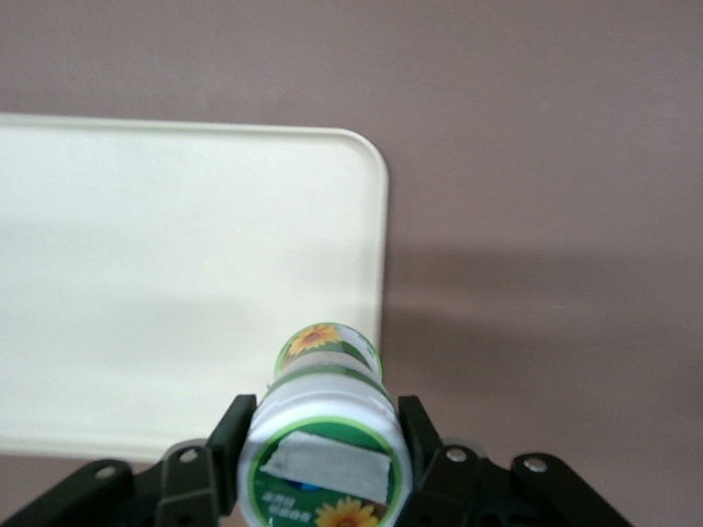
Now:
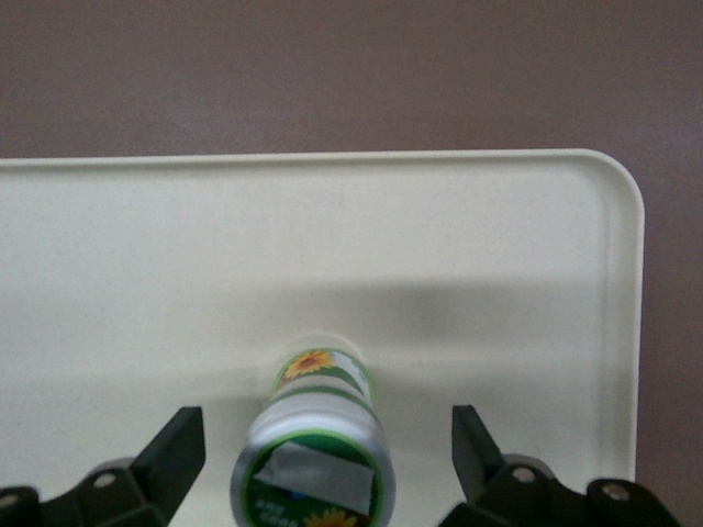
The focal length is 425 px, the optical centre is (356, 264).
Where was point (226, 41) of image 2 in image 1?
[99, 36]
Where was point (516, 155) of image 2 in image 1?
[297, 131]
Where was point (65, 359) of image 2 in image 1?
[1, 250]
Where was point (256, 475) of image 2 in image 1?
moved
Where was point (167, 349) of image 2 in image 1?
[66, 249]
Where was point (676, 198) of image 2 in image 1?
[423, 170]
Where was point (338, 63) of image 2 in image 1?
[177, 56]
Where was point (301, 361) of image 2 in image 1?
moved
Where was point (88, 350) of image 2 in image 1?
[16, 245]
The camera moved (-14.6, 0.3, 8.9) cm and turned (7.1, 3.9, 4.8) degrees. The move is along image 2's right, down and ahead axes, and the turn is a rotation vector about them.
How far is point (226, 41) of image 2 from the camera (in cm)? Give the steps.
Same point in image 1: (99, 36)
Lens distortion: small
Corrected for the turn = (99, 36) rotated by (-7.1, -3.9, -4.8) degrees = (57, 114)
Parallax in x = 57 - 226 = -169 px
Pixels from centre = 57 - 356 = -299 px
Depth = (focal length · move right - pixels from centre · move ahead) / parallax = (425 · (-14.6) - (-299) · 8.9) / (-169) = (-6205 - (-2661.1)) / (-169) = -3543.9 / (-169) = 21.0 cm
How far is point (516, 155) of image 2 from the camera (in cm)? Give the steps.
Same point in image 1: (297, 131)
Lens distortion: small
Corrected for the turn = (297, 131) rotated by (-7.1, -3.9, -4.8) degrees = (261, 192)
Parallax in x = 261 - 516 = -255 px
Pixels from centre = 261 - 356 = -95 px
Depth = (focal length · move right - pixels from centre · move ahead) / parallax = (425 · (-14.6) - (-95) · 8.9) / (-255) = (-6205 - (-845.5)) / (-255) = -5359.5 / (-255) = 21.0 cm
